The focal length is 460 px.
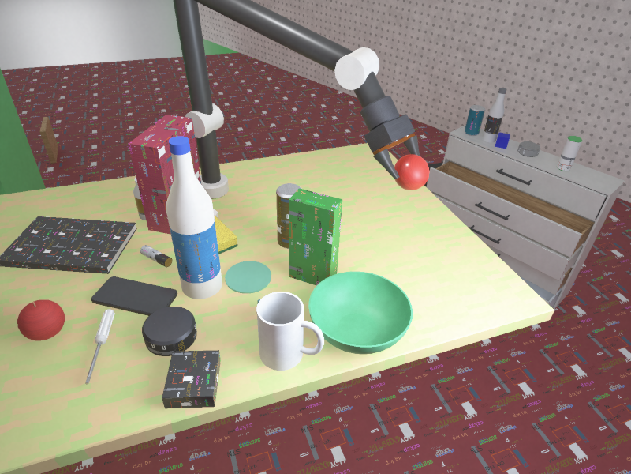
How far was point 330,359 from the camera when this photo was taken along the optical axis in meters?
0.758

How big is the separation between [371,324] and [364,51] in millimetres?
484

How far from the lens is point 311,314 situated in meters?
0.758

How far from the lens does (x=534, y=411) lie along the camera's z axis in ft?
5.534

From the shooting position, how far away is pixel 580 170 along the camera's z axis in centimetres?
187.9

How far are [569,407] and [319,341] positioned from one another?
144.3 centimetres

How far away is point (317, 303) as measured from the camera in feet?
2.661

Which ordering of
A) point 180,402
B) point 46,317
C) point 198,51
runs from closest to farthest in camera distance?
point 180,402
point 46,317
point 198,51

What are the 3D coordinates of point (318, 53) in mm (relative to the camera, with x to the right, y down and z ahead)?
(5, -328, 829)

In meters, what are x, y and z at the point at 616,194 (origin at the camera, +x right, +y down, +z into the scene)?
(1.189, -0.167, 1.829)

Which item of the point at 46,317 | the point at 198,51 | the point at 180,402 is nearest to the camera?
the point at 180,402

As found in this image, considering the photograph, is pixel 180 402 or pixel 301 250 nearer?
pixel 180 402

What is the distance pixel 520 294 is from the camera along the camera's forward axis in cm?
89.5

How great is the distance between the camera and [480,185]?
7.053ft

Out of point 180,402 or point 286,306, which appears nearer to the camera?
point 180,402

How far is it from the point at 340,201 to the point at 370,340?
0.242 m

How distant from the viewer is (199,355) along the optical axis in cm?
72.4

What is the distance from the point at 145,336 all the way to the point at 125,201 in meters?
0.475

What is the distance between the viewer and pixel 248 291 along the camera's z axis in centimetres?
87.2

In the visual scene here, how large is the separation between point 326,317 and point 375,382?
1056mm

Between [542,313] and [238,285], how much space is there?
1.870 feet

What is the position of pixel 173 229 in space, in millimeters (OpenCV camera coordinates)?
(-236, -12, 771)
